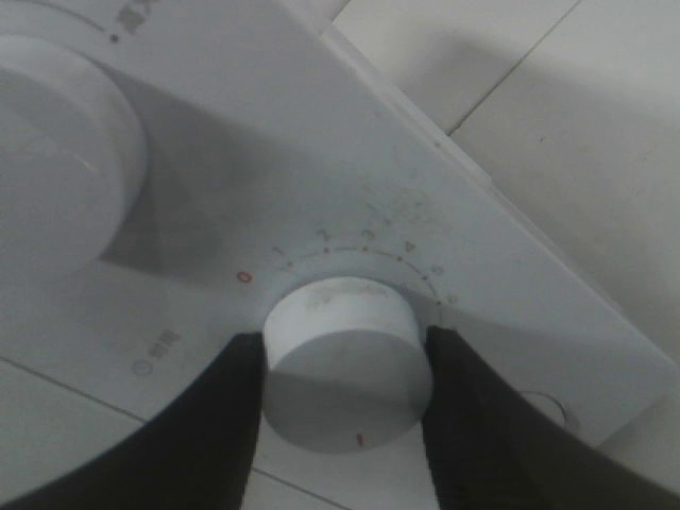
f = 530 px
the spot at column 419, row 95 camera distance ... 442 mm
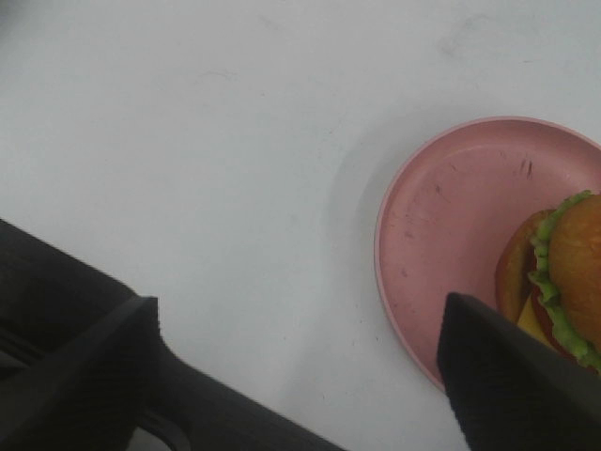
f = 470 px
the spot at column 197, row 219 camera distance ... 326 mm
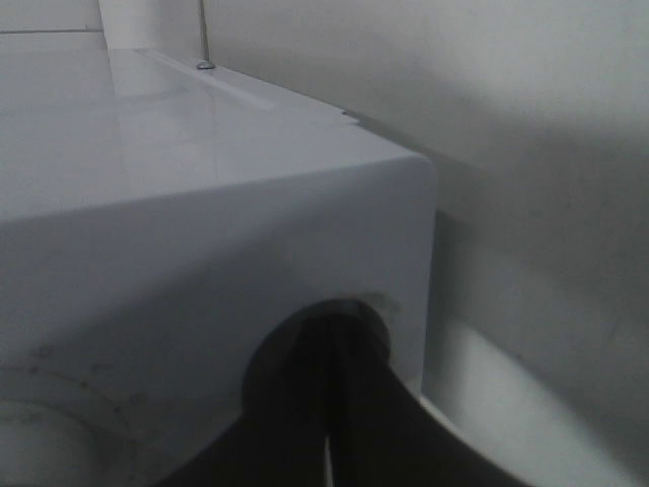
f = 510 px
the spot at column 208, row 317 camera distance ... 85 mm
